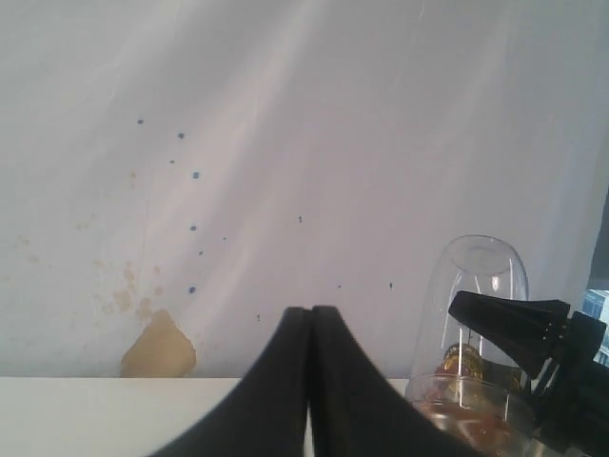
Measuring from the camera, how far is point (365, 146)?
777mm

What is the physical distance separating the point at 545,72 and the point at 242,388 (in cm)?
89.4

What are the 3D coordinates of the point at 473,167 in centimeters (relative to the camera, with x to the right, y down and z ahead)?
(30.0, -7.1, 83.0)

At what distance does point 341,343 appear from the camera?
95mm

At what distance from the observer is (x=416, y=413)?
7.2 cm

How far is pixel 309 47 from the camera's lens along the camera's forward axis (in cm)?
71.9

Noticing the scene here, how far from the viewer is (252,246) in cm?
77.3

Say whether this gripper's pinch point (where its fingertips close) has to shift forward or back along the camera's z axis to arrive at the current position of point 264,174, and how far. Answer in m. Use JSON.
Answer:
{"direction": "forward", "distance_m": 0.630}

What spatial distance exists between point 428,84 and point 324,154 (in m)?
0.208

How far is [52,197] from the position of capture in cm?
68.6

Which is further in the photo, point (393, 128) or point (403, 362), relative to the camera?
point (403, 362)

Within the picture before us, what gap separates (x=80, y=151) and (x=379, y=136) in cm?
45.9

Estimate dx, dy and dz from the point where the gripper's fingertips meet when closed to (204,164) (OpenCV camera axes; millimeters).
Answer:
(-155, -98, 604)

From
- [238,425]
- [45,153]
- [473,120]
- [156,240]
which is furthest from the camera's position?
[473,120]

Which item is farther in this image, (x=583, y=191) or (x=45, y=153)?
(x=583, y=191)

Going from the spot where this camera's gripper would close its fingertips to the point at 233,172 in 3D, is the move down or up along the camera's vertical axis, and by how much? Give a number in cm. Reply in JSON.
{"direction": "up", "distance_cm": 8.6}

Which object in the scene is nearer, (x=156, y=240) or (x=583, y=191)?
(x=156, y=240)

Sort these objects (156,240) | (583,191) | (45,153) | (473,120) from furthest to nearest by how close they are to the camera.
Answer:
(583,191)
(473,120)
(156,240)
(45,153)

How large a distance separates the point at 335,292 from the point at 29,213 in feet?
1.627

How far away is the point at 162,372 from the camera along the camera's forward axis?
2.570 ft

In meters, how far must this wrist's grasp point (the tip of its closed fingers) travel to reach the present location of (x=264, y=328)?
0.721

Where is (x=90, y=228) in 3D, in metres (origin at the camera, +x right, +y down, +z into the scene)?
(-0.319, 0.031, 0.708)

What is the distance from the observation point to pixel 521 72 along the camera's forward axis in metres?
0.809

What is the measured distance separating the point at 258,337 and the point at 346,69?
474mm

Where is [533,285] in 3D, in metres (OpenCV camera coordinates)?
(0.447, 0.152, 0.920)

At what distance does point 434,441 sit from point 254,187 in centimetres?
69.7

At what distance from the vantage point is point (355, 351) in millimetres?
92
